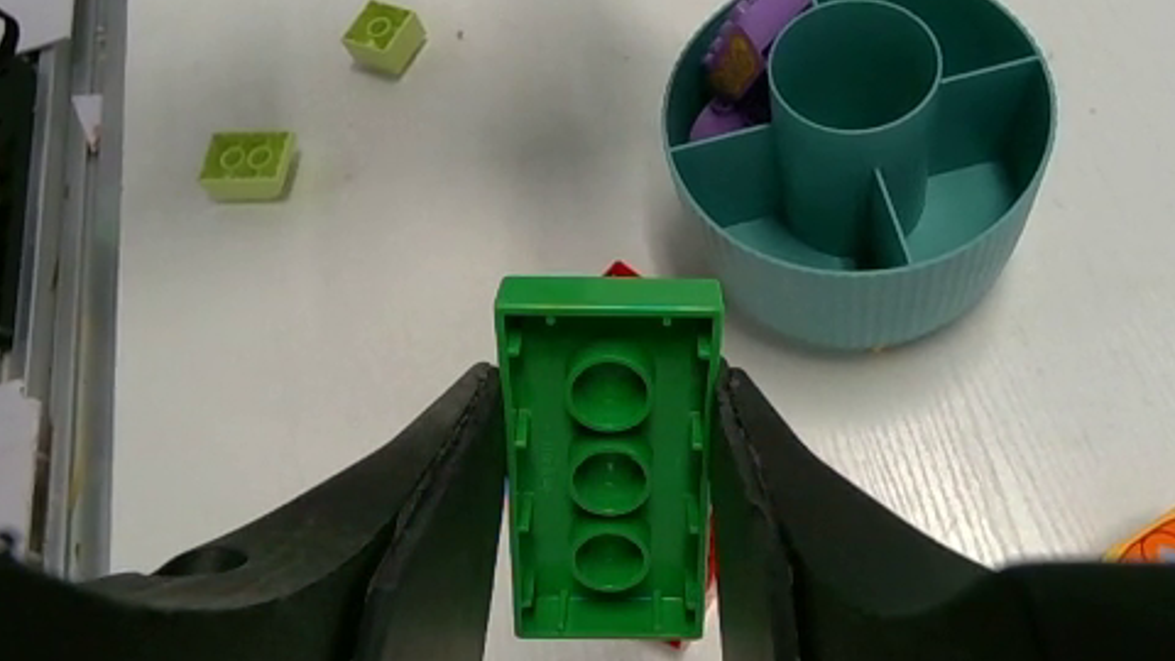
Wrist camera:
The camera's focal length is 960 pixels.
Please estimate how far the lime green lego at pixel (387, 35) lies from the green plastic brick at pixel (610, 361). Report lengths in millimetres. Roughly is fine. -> ~444mm.
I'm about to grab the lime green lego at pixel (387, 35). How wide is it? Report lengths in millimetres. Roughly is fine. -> ~39mm.
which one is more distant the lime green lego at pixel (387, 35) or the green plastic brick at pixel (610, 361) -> The lime green lego.
